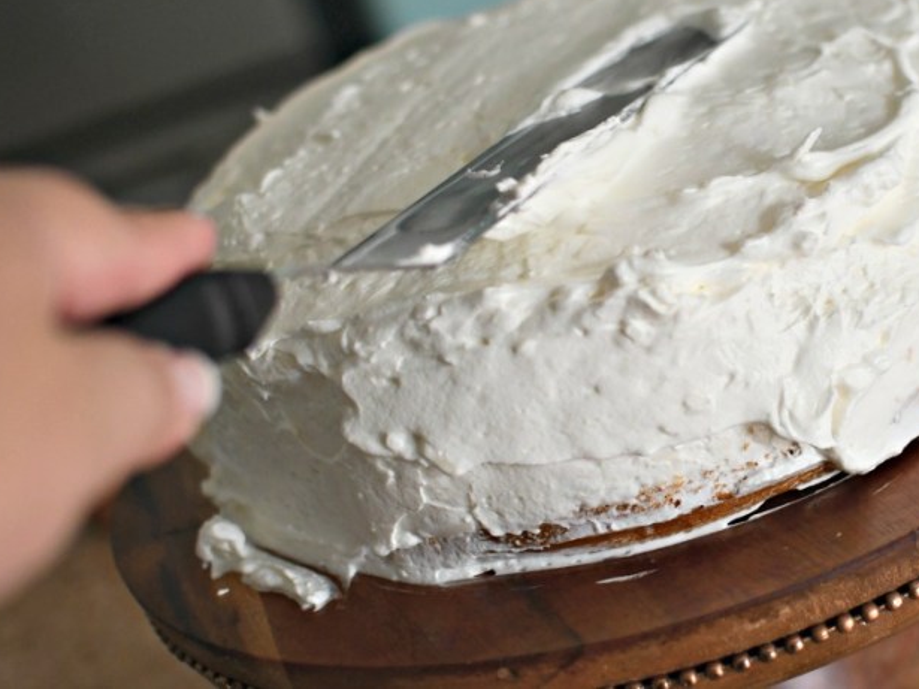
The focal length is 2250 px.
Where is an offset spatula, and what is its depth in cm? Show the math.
Location: (434, 214)
Edge pixels: (150, 338), (719, 45)
Apparent span = √((719 − 150)² + (338 − 45)²) = 640 px
Real span ≈ 15.4 cm
Depth = focal length × real span / apparent span = 2250 × 15.4 / 640 = 54.1 cm
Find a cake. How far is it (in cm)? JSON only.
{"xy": [628, 272], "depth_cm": 55.4}
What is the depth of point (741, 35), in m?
0.66
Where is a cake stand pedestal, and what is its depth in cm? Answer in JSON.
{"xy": [718, 577], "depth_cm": 55.9}
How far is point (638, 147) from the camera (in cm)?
60.0
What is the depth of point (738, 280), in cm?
56.1
